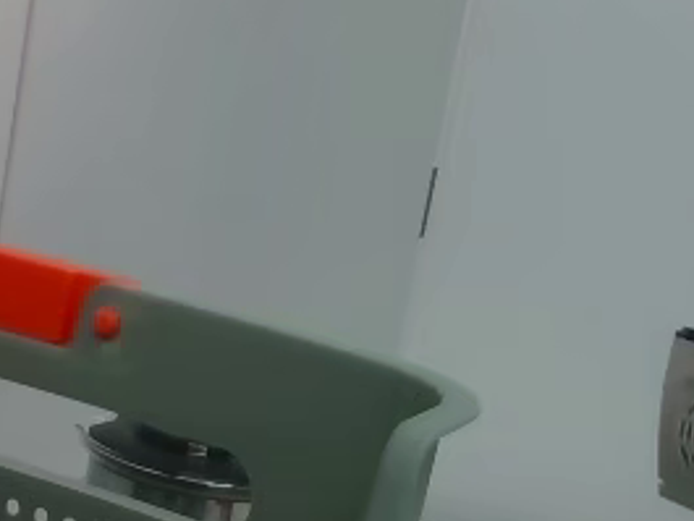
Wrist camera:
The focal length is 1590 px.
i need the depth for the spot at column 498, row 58 ~92.4 centimeters
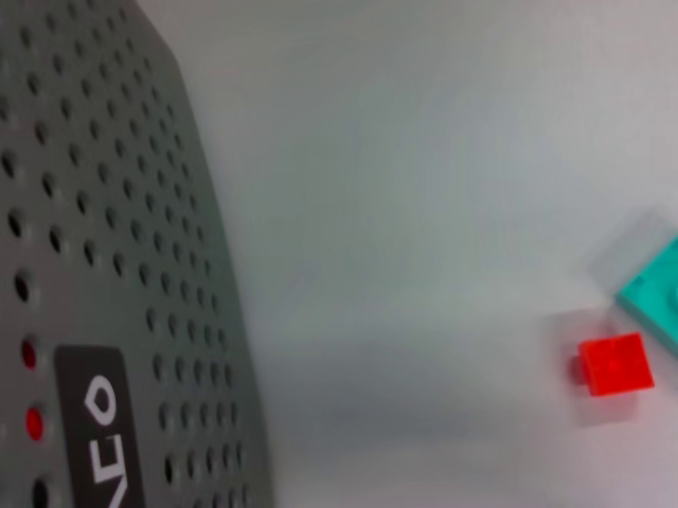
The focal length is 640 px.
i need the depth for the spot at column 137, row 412 ~12.1 centimeters
